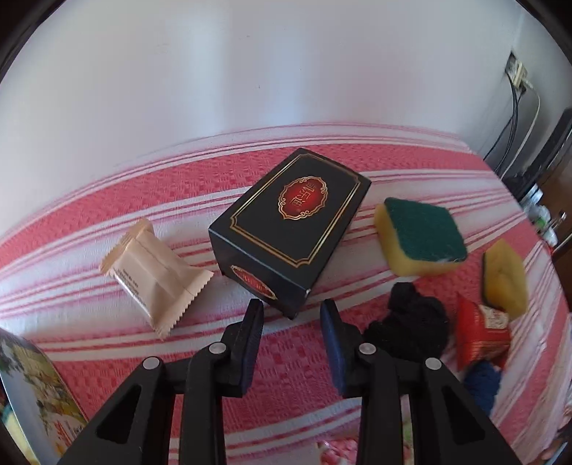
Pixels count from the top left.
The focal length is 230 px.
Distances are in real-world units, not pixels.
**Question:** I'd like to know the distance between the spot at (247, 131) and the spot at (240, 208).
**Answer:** 18.6cm.

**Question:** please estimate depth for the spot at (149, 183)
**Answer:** 21.4cm.

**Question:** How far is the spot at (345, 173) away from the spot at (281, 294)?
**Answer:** 8.9cm.

